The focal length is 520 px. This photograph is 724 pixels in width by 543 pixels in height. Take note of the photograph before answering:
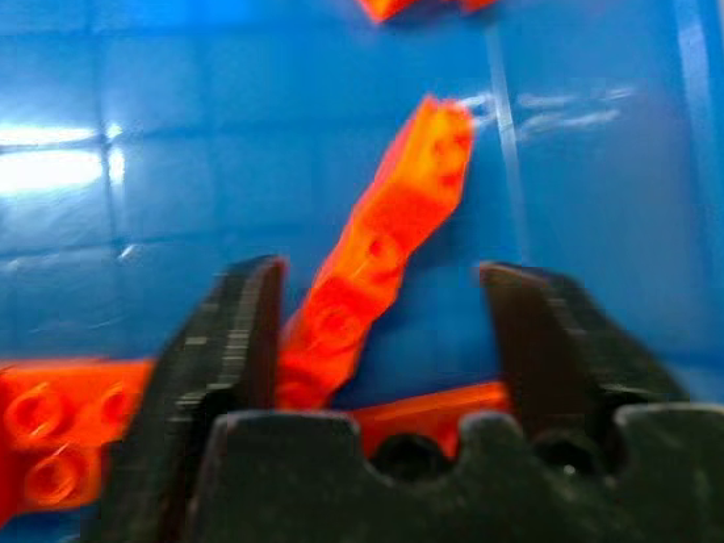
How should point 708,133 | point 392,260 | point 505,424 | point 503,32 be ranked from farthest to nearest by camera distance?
point 503,32 > point 392,260 > point 708,133 > point 505,424

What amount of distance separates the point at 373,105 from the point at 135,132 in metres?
0.06

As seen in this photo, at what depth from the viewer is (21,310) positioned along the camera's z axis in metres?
0.11

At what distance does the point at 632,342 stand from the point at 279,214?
83mm

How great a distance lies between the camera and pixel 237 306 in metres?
0.08

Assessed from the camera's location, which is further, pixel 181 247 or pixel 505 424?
pixel 181 247

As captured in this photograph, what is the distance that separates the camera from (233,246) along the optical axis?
125 millimetres

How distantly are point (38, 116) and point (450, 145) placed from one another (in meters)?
0.10

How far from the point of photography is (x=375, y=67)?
0.14 m

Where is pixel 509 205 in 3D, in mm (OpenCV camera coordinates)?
(39, -18, 139)

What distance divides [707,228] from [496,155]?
0.197 feet

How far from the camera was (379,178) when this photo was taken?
0.13 m

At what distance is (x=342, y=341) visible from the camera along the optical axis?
0.360 feet

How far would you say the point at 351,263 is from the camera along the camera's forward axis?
4.38 inches

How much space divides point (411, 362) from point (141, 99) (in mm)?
92

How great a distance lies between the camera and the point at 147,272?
0.393ft

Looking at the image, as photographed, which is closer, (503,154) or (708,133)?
(708,133)

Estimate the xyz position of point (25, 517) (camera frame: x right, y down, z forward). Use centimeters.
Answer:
(-7.2, 5.3, 10.8)

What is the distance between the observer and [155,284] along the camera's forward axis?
0.12 meters

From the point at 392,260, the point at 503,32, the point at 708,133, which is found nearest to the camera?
the point at 708,133

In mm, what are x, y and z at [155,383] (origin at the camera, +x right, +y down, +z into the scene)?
(-27, 14, 66)

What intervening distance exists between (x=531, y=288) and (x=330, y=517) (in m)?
0.06

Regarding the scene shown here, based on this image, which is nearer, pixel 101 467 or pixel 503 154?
pixel 101 467
